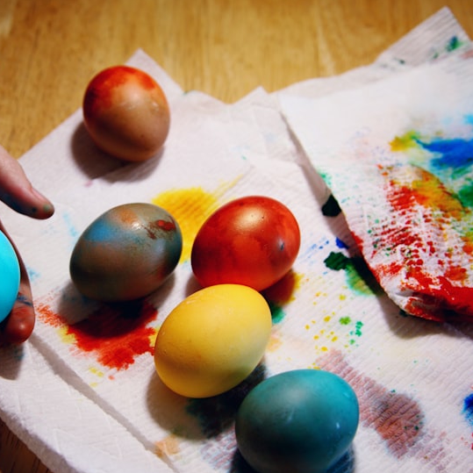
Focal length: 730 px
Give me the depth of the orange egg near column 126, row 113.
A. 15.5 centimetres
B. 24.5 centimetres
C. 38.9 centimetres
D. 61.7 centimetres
C. 38.9 centimetres
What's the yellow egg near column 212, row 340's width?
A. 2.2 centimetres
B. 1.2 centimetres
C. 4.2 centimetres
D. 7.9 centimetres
C. 4.2 centimetres
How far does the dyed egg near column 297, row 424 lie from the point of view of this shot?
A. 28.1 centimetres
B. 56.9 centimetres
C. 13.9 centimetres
A. 28.1 centimetres
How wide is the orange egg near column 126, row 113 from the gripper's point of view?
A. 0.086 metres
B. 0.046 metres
B. 0.046 metres
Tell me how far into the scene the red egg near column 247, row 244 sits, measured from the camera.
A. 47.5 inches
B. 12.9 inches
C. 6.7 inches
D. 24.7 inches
B. 12.9 inches
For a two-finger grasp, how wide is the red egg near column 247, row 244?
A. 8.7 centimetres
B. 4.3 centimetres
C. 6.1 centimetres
B. 4.3 centimetres
